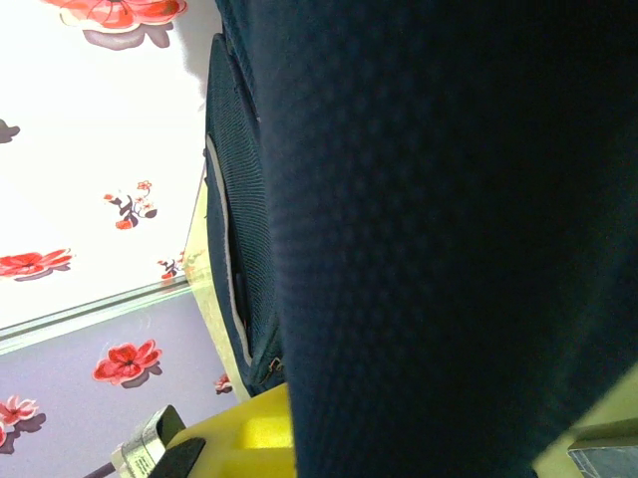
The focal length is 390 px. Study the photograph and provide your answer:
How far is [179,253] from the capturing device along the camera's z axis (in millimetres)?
739

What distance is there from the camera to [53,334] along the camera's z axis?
2.338 feet

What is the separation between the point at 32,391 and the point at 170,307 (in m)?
0.268

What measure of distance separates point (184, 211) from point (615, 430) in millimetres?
587

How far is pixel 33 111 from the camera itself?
0.364 meters

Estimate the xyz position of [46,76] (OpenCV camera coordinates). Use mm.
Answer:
(-246, -146, 343)

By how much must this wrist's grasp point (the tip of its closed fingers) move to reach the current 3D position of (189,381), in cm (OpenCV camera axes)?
(-26.3, 24.6, 67.3)

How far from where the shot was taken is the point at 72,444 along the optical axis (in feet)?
2.132

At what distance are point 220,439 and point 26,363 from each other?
0.819 metres

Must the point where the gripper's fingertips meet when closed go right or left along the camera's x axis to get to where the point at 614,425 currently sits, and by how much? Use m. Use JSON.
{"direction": "right", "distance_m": 0.141}

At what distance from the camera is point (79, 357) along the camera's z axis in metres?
0.715

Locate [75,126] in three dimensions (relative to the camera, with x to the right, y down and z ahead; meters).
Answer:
(-0.256, -0.117, 0.400)

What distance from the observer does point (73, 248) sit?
22.53 inches

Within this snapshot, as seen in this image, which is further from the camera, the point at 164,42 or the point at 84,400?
the point at 84,400

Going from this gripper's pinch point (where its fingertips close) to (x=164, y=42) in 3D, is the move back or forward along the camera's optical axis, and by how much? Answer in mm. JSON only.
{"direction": "forward", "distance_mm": 274}

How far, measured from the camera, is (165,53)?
1.234 ft

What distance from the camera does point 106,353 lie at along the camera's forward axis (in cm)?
73.5

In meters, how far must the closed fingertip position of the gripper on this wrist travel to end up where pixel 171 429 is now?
0.203

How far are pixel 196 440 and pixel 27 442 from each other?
791 mm

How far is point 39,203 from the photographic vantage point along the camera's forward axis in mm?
467

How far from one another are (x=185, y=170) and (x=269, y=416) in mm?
520

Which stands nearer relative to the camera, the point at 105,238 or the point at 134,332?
the point at 105,238

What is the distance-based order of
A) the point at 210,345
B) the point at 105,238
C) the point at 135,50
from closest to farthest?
the point at 135,50 < the point at 105,238 < the point at 210,345

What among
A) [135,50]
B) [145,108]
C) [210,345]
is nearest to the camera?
[135,50]

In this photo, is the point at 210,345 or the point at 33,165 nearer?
the point at 33,165

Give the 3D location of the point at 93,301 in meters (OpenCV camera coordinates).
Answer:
(-0.441, 0.119, 0.742)

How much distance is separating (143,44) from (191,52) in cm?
4.8
